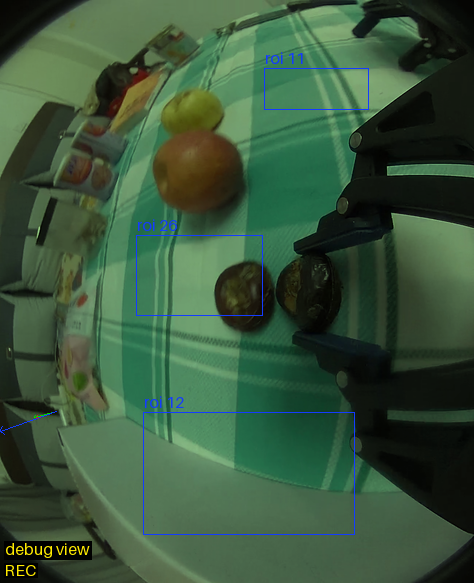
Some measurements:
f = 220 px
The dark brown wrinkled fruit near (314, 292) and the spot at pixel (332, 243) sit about 2.4 cm from each other.
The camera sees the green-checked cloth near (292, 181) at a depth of 14.0 cm.
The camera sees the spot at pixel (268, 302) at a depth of 13.1 cm.
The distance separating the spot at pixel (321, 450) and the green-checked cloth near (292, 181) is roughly 18.0 cm.
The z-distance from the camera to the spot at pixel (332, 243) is 9.3 cm.
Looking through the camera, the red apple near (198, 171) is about 12.4 cm away.
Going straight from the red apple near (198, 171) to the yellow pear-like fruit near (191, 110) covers 11.6 cm.
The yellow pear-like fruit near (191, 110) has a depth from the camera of 16.5 cm.
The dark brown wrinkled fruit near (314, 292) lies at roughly 9.9 cm from the camera.
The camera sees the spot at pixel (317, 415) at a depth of 11.6 cm.
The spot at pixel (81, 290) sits 31.6 cm from the camera.
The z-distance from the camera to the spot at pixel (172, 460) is 15.0 cm.
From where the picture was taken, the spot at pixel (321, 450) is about 11.0 cm away.
